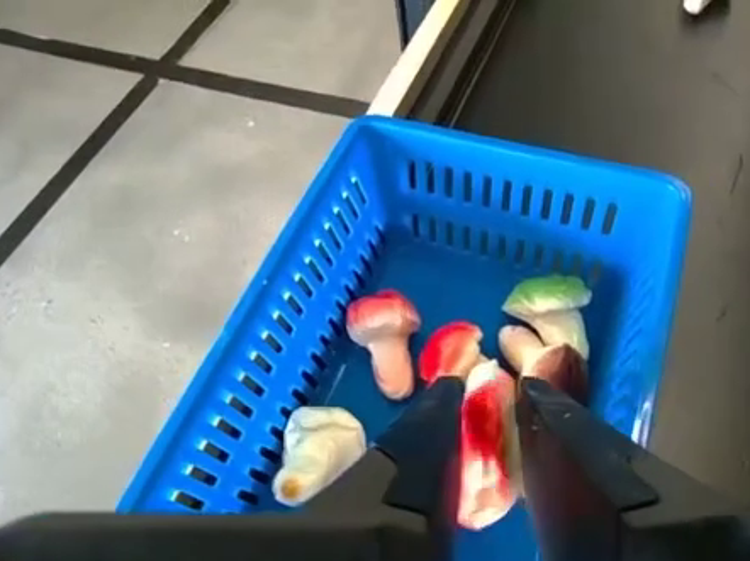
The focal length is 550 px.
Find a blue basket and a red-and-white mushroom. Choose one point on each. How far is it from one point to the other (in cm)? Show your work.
Blue basket: at (443, 212), depth ≈ 20.3 cm
Red-and-white mushroom: at (382, 314), depth ≈ 18.4 cm
Difference in the image plane ≈ 4.2 cm
Depth difference = 20.3 - 18.4 = 1.9 cm
Straight-line distance = √(difference in the image plane² + depth difference²) = √(4.2² + 1.9²) = 4.6 cm
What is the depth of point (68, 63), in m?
1.719
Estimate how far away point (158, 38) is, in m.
1.750
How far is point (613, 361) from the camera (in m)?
0.169
